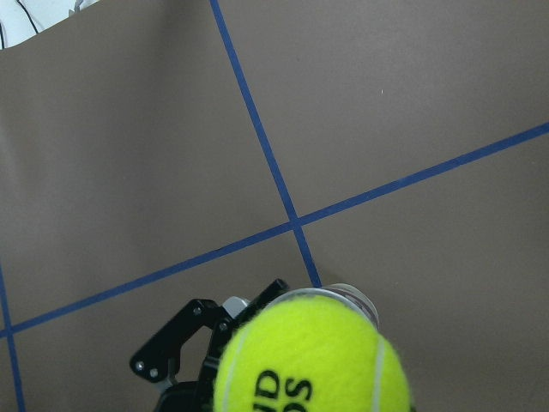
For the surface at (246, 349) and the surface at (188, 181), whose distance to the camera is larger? The surface at (188, 181)
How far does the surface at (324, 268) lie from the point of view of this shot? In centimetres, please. 42.9 centimetres
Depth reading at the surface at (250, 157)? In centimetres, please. 46.9 centimetres
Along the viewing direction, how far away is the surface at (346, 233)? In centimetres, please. 42.9 centimetres
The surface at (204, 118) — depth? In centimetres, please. 49.1 centimetres
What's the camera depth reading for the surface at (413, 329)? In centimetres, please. 40.0 centimetres
